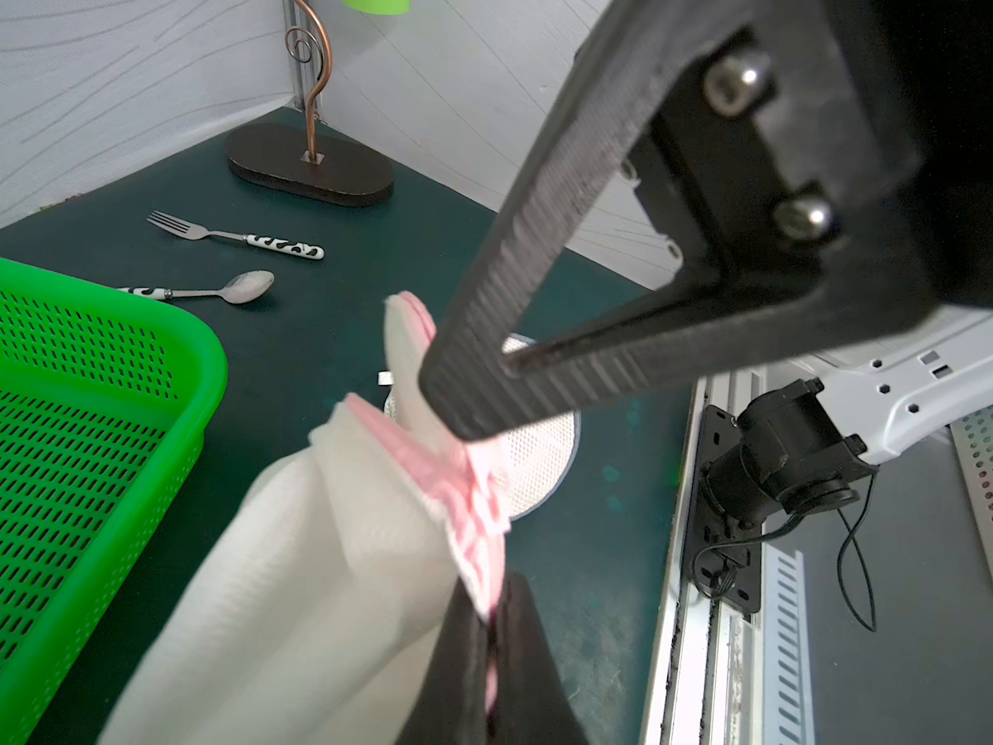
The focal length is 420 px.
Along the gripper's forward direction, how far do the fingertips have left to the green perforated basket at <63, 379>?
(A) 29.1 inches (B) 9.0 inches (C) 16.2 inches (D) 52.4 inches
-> (B)
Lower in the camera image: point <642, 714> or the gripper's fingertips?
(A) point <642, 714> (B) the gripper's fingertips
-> (A)
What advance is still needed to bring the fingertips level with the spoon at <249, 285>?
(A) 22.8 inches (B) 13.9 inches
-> (B)
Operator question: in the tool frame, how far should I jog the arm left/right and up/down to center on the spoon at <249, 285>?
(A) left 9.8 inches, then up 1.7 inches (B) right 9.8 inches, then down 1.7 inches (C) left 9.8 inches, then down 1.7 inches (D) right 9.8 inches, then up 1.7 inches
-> (C)
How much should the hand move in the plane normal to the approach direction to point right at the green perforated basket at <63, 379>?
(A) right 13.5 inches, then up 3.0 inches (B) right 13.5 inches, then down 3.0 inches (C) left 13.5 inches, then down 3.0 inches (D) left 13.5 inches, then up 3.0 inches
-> (C)
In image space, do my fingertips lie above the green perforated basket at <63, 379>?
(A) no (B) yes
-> (A)
